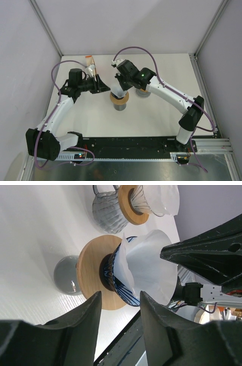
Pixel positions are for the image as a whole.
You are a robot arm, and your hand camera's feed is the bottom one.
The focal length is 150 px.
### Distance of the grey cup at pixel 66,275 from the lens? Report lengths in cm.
32.4 cm

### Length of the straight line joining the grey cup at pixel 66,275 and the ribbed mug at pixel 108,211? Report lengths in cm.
17.7 cm

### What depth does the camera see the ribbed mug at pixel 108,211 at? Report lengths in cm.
34.5 cm

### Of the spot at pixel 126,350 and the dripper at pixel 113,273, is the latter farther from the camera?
No

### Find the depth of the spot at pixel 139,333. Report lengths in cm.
49.1 cm

